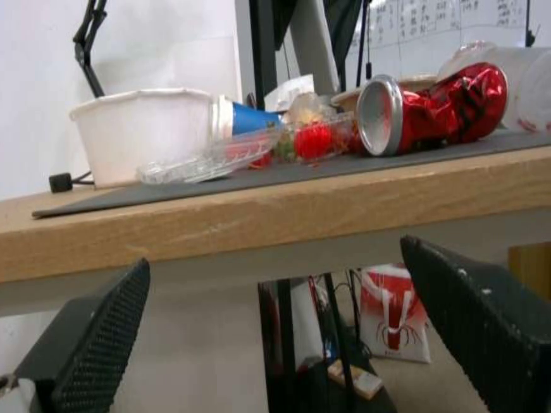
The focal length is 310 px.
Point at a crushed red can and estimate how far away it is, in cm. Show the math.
Position in the image: (461, 109)
Edges: (357, 118), (506, 100)
Span in the image = √((506 − 357)² + (118 − 100)²) = 150 px
Actual span ≈ 12.6 cm
Distance = focal length × actual span ÷ span in the image = 310 × 12.6 ÷ 150 = 26.0 cm
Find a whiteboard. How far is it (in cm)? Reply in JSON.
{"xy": [415, 33], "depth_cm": 240.2}
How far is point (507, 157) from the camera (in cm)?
16.1
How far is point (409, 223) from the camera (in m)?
0.155
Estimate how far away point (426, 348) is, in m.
1.303
